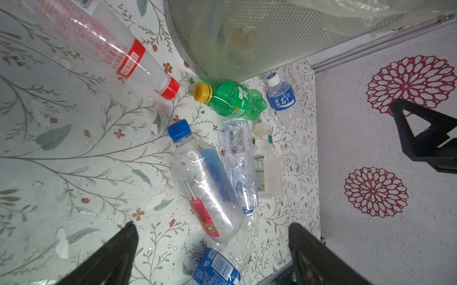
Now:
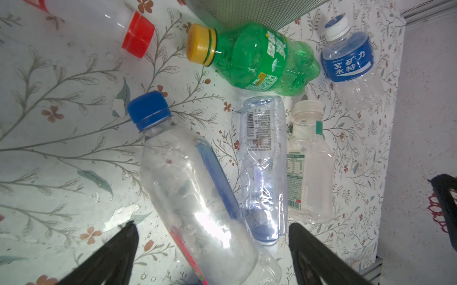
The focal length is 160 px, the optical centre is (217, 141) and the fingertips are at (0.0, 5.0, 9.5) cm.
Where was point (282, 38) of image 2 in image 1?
[245, 89]
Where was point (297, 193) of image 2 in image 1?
[261, 181]
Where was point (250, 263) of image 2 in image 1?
[237, 228]
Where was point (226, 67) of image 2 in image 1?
[217, 104]
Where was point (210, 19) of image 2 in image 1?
[204, 75]
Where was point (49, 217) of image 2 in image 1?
[115, 201]
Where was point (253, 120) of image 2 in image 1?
[233, 134]
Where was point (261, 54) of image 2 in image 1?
[236, 98]
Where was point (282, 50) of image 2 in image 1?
[246, 95]
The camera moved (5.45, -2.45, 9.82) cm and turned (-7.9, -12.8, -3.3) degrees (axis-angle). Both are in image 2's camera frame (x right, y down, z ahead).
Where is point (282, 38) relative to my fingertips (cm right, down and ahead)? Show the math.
In image 1: (245, 89)
Lens distortion: small
With the camera's turn undone = (245, 89) rotated by (7.9, 12.8, 3.3) degrees = (291, 61)
Parallax in y = 61 - 38 = 23 px
Pixels from centre = 61 - 141 = -80 px
Depth = (focal length × move down - pixels from centre × move ahead) / parallax = (160 × (-2.45) - (-80) × 9.82) / 23 = (-392 - (-785.6)) / 23 = 393.6 / 23 = 17.1 cm
Right of the camera ≈ 7.0 cm
Down from the camera ≈ -10.3 cm
From the fingertips = (right, down, depth) - fingertips = (7.0, -10.3, 17.1) - (0.0, 5.0, 9.5) = (7.0, -15.3, 7.6) cm
Would the fingertips close on that exact spot? no
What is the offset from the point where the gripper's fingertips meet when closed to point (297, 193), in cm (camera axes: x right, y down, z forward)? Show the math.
In image 1: (261, 181)
Lens distortion: small
With the camera's turn undone = (261, 181) rotated by (7.9, 12.8, 3.3) degrees = (299, 164)
Parallax in y = 164 - 193 = -29 px
Pixels from centre = 164 - 141 = 23 px
Depth = (focal length × move down - pixels from centre × move ahead) / parallax = (160 × (-2.45) - 23 × 9.82) / (-29) = (-392 - 225.86) / (-29) = -617.86 / (-29) = 21.3 cm
Right of the camera ≈ 10.7 cm
Down from the camera ≈ 6.6 cm
From the fingertips = (right, down, depth) - fingertips = (10.7, 6.6, 21.3) - (0.0, 5.0, 9.5) = (10.7, 1.6, 11.8) cm
Would the fingertips close on that exact spot? no
